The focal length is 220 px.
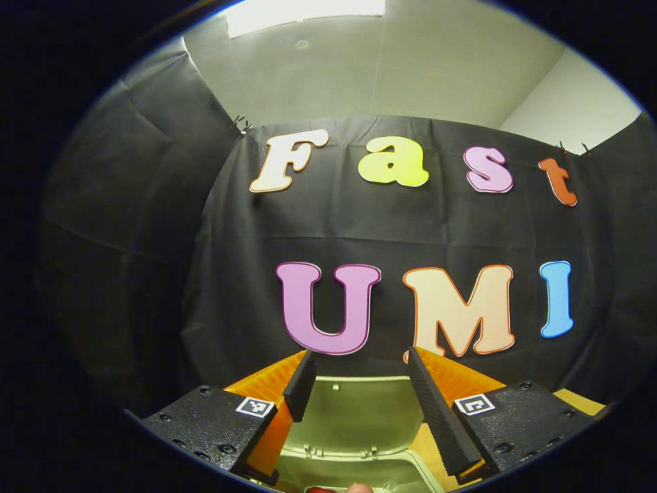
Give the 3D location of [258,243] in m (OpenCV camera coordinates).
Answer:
(-0.219, -0.012, 0.655)

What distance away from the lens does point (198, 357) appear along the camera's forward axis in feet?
1.964

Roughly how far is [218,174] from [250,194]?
20.8 centimetres

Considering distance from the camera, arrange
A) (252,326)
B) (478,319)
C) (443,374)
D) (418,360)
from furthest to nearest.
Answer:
(252,326)
(478,319)
(418,360)
(443,374)

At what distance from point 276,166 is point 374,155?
347 mm

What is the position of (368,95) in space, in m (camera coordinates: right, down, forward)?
(0.306, -1.674, 1.626)

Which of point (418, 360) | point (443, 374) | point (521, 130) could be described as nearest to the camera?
point (443, 374)

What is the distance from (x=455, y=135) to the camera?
24.77 inches

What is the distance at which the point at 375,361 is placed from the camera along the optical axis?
1.605 ft

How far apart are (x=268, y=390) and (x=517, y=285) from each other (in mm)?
663

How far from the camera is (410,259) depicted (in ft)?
1.773

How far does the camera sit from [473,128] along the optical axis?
62.4cm

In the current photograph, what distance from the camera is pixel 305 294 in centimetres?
57.9

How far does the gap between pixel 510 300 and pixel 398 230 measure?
406mm

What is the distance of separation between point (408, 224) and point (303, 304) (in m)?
0.382

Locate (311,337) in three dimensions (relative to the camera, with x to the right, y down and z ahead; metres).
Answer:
(-0.055, 0.278, 0.545)

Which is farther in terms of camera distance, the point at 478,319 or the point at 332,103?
the point at 332,103

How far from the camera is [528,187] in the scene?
1.652ft

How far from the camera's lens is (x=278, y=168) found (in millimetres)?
725

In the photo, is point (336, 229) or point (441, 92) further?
point (441, 92)

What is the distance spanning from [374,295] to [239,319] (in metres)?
0.427

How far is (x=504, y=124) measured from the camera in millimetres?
1437
